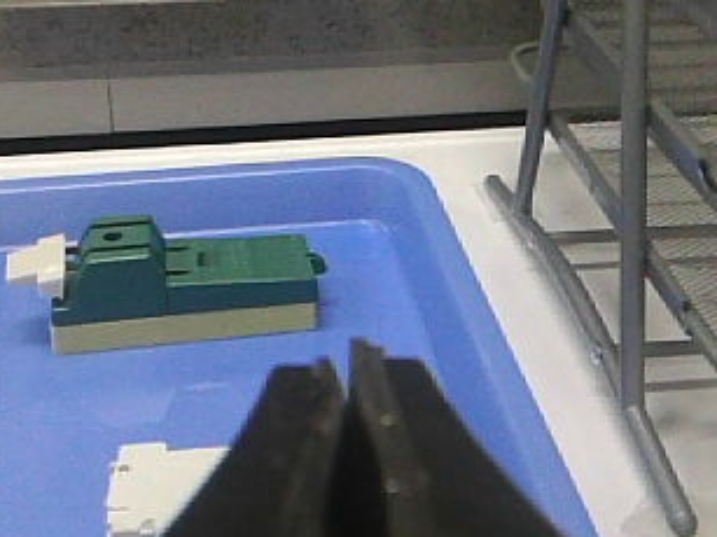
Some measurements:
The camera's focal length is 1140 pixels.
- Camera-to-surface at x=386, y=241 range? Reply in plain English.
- 0.603 m.
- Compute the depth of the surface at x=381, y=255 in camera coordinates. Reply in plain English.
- Roughly 0.593 m from the viewpoint.
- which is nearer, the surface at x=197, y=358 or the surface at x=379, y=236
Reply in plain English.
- The surface at x=197, y=358 sits closer.
